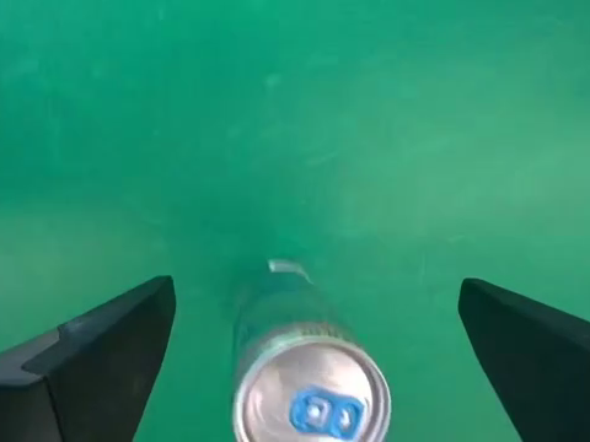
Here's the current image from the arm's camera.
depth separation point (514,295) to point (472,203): 18.4 cm.
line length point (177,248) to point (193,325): 5.3 cm.
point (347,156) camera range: 26.0 cm.
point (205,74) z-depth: 24.1 cm.
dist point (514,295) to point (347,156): 17.6 cm.
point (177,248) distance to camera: 25.1 cm.
